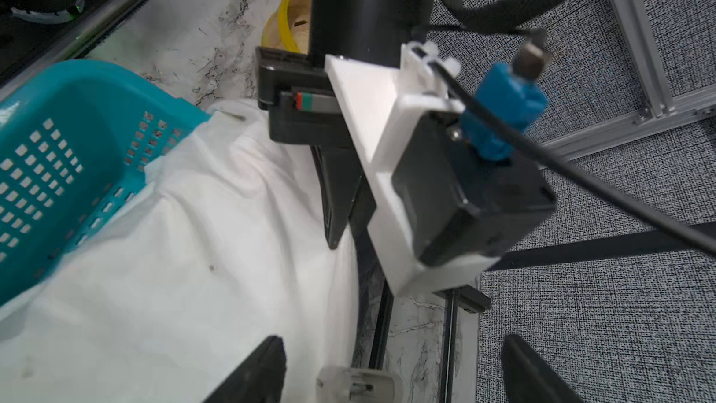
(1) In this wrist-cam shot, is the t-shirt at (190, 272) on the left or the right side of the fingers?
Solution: left
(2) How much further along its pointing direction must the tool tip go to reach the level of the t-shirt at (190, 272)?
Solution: 5.1cm
